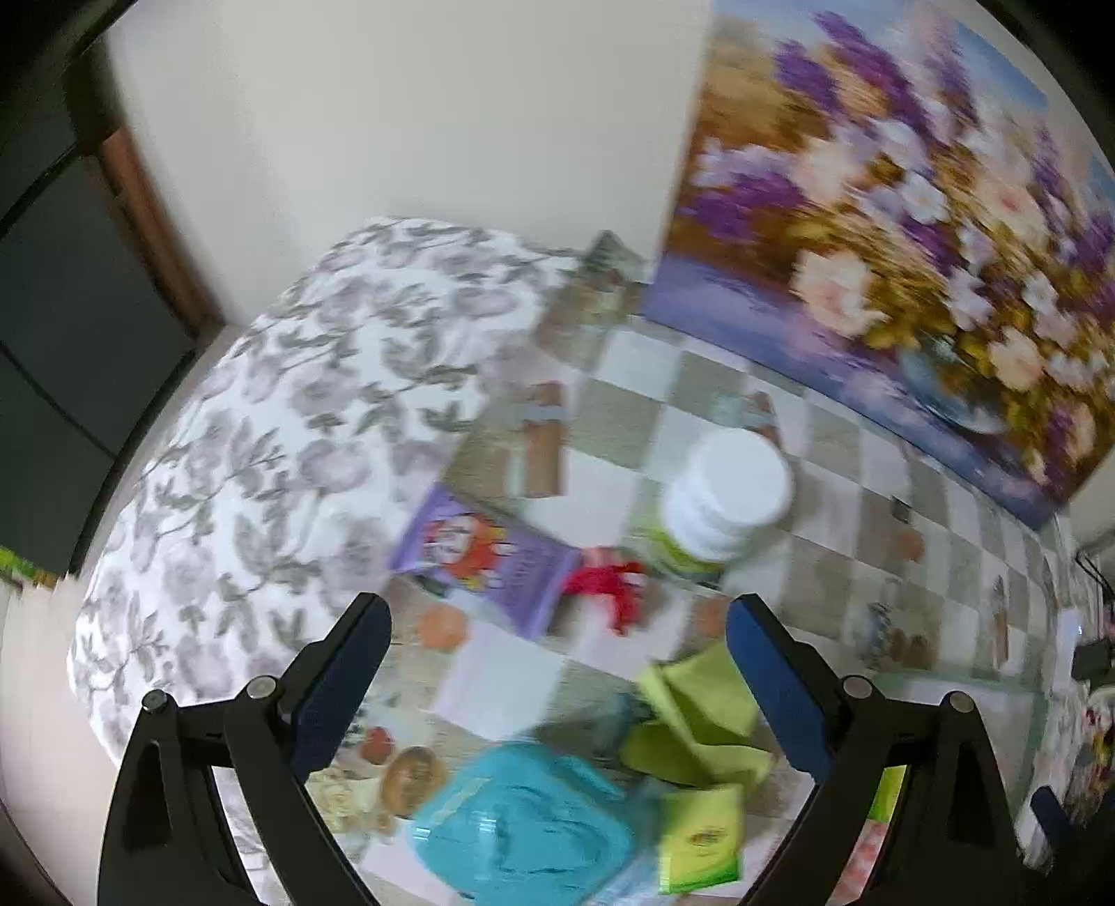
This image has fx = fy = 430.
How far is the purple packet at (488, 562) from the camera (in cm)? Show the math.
Real span ≈ 10.0 cm
Edge pixels: (411, 524), (559, 597)
Span in pixels = √((559 - 411)² + (597 - 524)²) = 165 px
Depth = focal length × real span / span in pixels = 430 × 10.0 / 165 = 26.1 cm
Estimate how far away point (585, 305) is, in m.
0.360
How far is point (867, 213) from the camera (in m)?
0.210
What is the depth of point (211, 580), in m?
0.249
